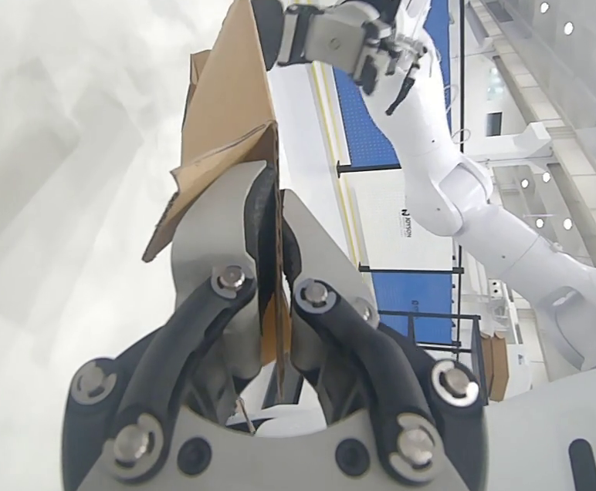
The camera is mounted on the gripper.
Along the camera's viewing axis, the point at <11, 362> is 236 millimeters out.
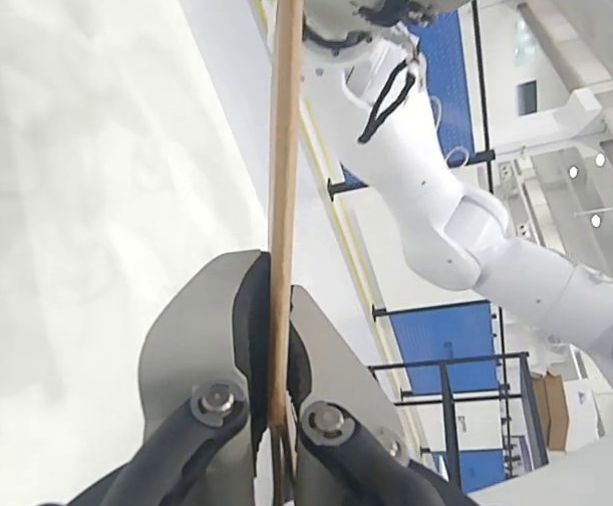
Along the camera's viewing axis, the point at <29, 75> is 339 millimeters out.
